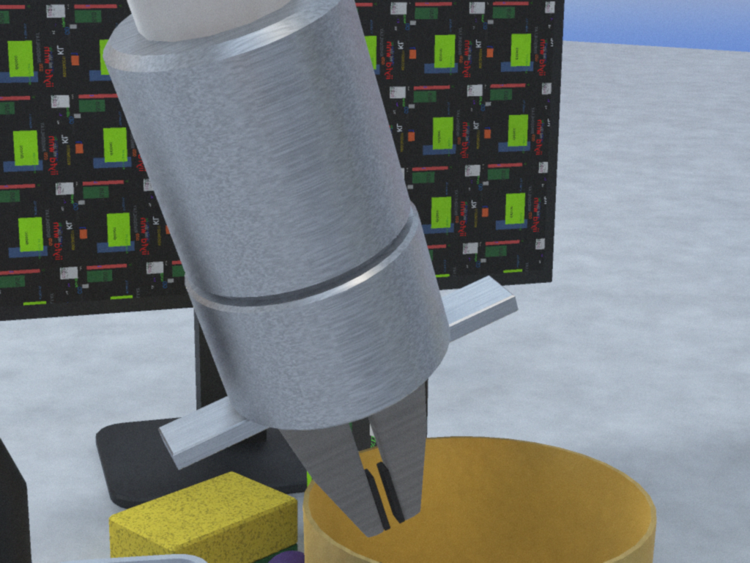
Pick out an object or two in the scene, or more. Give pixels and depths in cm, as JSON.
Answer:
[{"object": "sponge", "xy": [210, 523], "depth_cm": 90.3}]

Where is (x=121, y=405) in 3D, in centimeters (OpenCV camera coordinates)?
(-23.6, 11.5, 124.2)

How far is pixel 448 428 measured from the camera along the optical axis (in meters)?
1.193

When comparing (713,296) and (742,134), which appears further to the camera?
(742,134)

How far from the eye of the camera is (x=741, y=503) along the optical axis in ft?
3.419

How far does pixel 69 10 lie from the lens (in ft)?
3.247

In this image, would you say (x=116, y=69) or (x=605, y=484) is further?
(x=605, y=484)

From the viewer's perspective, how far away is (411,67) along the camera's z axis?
107.6 cm

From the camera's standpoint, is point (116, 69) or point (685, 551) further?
point (685, 551)

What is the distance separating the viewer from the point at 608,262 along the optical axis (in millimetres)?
1796

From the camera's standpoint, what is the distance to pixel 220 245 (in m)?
0.347

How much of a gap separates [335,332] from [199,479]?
72.3 centimetres

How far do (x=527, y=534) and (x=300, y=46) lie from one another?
1.948ft

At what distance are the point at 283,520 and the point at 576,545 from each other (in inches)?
8.37

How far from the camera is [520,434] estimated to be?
1.181 metres

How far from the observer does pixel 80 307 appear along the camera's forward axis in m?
1.047

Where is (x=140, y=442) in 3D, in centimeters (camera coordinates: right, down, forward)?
(-19.8, 13.5, 112.7)

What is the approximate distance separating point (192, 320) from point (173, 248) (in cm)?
46.5
